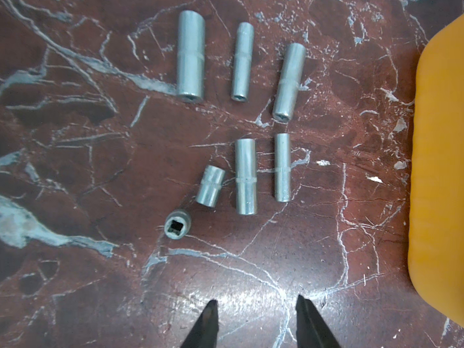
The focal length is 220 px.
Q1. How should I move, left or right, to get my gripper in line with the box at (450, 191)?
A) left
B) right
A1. B) right

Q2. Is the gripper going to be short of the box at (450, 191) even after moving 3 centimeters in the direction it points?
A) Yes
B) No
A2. A) Yes

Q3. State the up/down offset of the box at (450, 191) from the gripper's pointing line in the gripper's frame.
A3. up 1.5 centimeters

